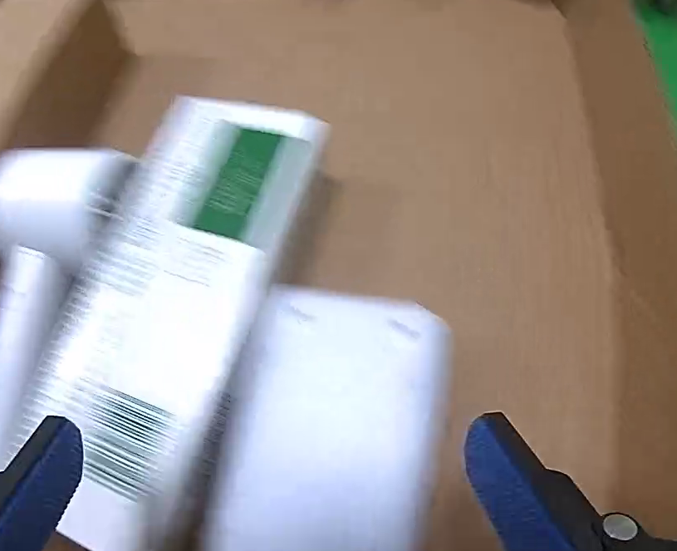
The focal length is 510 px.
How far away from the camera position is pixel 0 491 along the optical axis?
0.224ft

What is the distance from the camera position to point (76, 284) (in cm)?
18.9

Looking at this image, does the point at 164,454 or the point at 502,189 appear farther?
the point at 502,189

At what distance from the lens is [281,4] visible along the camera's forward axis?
29.5 cm

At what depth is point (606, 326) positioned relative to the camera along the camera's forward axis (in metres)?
0.202

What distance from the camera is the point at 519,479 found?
0.086 meters

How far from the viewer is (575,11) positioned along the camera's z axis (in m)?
0.265

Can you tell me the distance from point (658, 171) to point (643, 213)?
0.062ft

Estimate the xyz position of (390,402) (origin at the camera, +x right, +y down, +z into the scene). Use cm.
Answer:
(1.7, 4.1, 16.3)

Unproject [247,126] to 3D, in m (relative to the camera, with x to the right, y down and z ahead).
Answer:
(-0.037, -0.061, 0.204)

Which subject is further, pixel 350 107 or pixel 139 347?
pixel 350 107

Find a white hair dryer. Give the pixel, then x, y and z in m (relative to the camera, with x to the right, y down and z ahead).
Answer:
(45, 196), at (-0.115, -0.032, 0.178)

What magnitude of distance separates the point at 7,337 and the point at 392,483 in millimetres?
157

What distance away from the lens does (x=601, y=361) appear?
195 mm

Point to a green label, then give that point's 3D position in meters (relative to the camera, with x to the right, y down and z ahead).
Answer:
[240,184], at (-0.037, -0.035, 0.193)

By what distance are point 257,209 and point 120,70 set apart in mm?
157

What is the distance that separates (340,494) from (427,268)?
0.106 metres

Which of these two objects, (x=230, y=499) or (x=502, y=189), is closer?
(x=230, y=499)

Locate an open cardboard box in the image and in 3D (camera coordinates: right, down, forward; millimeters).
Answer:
(602, 30), at (145, -129, 226)

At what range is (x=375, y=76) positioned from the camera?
267 millimetres
